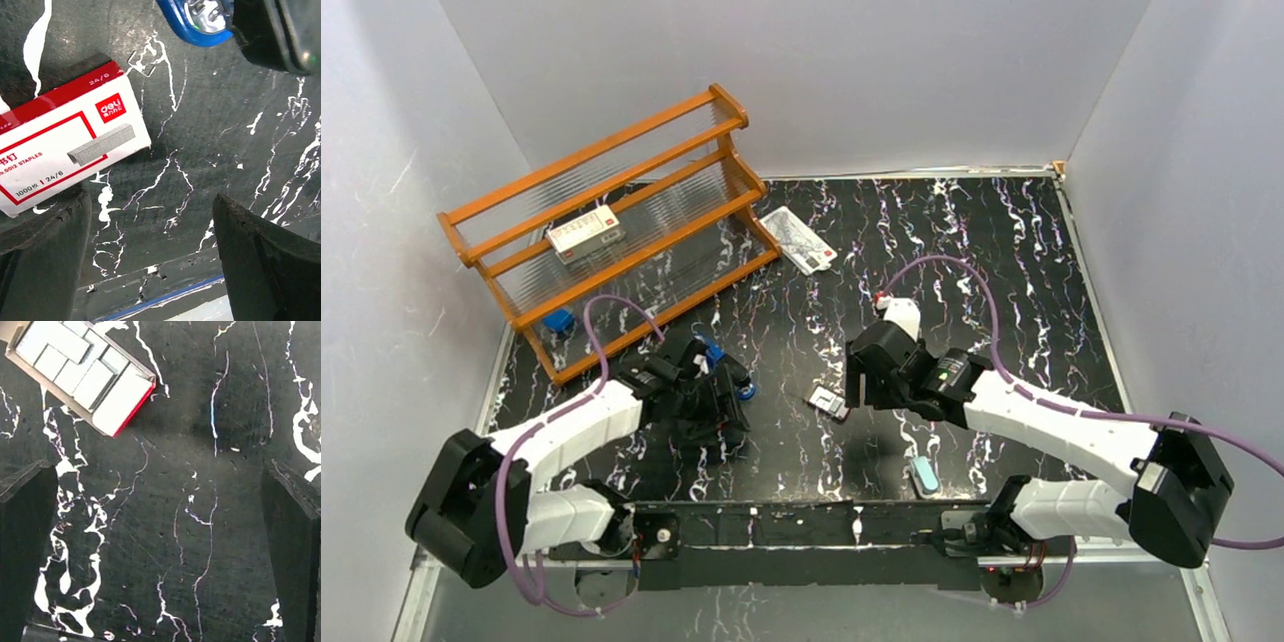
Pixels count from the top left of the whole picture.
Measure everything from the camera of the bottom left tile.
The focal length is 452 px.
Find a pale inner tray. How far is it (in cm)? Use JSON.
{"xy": [70, 368], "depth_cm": 22.8}
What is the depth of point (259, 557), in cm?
24.3
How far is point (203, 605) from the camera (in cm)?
25.7
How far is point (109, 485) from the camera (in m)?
0.248
